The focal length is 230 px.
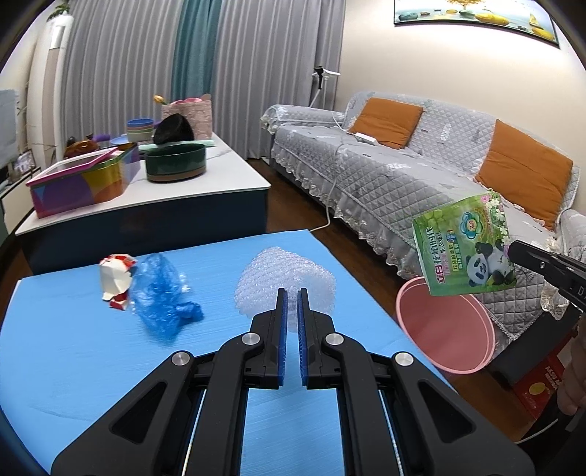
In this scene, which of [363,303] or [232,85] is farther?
[232,85]

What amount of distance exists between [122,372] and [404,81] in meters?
2.092

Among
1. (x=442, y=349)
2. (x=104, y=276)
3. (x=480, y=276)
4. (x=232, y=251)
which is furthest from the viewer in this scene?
(x=442, y=349)

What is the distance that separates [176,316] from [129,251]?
8.00 inches

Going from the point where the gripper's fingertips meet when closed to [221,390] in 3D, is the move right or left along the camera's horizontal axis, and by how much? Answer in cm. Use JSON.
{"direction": "left", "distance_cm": 2.0}

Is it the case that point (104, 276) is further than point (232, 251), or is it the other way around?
point (232, 251)

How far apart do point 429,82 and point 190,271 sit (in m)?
1.809

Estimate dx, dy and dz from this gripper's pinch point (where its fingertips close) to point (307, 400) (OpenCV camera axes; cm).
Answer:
(1.5, 13.6, 6.2)

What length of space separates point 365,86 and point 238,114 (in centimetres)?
124.3

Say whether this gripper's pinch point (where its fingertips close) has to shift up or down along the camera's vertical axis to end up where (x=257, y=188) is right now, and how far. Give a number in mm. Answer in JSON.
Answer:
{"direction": "up", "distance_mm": 127}

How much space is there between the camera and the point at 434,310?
1.474ft

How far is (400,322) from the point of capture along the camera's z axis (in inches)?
12.86

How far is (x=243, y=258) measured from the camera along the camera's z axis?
381mm

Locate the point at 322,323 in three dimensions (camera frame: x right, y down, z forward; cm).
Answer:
(1.2, 3.6, 8.9)

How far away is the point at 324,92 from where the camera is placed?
1.941 meters

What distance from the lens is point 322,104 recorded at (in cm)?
205.3

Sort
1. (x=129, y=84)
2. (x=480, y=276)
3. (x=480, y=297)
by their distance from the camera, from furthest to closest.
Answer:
(x=129, y=84), (x=480, y=297), (x=480, y=276)

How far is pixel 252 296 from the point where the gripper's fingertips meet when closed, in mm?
27

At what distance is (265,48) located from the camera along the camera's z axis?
159.4cm

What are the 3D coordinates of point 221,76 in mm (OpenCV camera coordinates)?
(-659, -1484, 1602)

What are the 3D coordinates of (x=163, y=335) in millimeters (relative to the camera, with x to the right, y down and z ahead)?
(-155, 116, 219)

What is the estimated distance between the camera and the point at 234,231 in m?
0.427

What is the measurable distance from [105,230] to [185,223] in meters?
0.160

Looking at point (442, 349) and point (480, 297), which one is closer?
point (442, 349)

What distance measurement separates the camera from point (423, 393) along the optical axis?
5.0cm

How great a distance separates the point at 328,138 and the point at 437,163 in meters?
0.657

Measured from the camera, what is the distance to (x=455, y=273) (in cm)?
18.4
